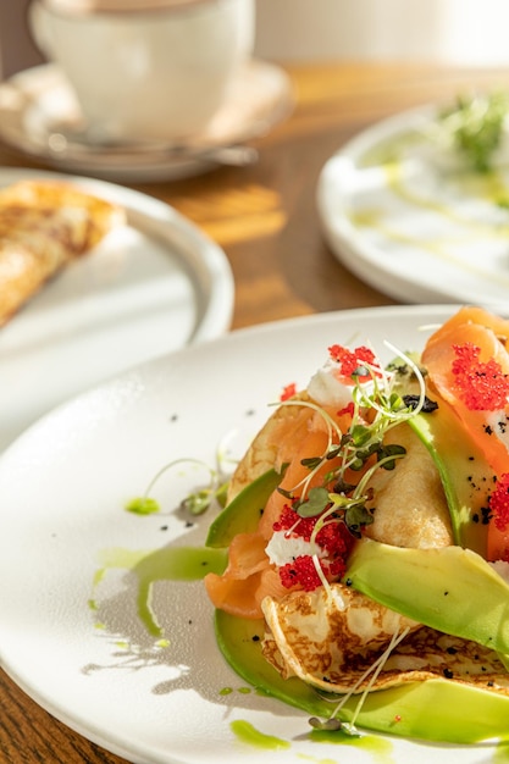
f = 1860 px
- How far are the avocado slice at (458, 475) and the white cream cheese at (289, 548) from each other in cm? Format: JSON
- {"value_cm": 5.5}
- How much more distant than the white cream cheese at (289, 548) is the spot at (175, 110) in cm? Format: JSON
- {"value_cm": 43.4}
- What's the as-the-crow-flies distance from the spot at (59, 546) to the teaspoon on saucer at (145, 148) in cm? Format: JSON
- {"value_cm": 42.5}
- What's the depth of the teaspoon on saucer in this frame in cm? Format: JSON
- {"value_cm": 98.5}
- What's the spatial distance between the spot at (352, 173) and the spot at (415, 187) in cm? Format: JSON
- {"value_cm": 3.4}
